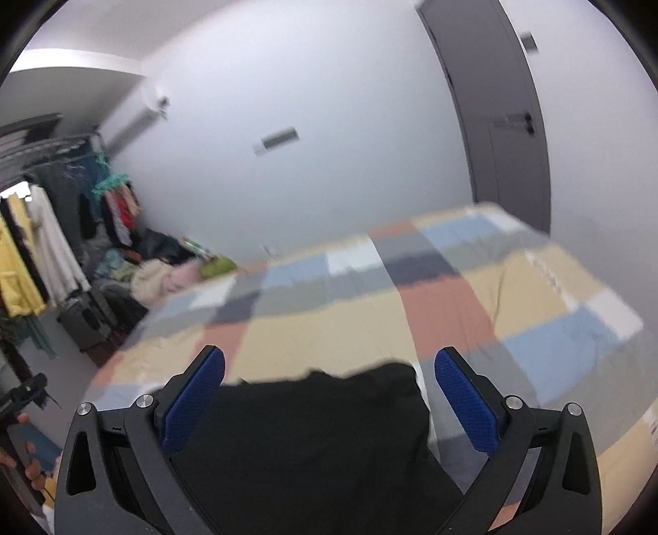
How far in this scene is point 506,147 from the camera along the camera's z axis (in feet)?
3.61

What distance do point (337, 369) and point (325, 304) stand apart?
24.0 centimetres

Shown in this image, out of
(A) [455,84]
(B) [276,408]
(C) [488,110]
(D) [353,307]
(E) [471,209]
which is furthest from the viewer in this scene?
(A) [455,84]

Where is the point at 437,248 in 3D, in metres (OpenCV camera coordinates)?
(0.355, -0.087, 0.750)

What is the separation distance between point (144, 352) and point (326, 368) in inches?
29.84

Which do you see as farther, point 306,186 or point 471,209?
point 306,186

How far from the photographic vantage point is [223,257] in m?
2.07

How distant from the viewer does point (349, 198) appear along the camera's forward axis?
186.5cm

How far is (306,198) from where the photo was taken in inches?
73.40

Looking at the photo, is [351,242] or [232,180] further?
[232,180]

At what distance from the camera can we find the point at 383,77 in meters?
1.39

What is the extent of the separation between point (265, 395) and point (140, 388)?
62.7cm

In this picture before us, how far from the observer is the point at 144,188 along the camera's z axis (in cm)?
175.2

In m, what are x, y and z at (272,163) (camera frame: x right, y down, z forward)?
(-0.409, -0.838, 1.732)

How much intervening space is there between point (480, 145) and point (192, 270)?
93.63 inches

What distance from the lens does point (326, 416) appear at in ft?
0.83

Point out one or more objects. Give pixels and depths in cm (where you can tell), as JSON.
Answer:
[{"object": "clothes rack", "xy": [45, 247]}, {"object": "black cloth", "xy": [313, 445], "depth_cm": 21.9}]

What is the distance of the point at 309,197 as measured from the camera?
186.4 cm
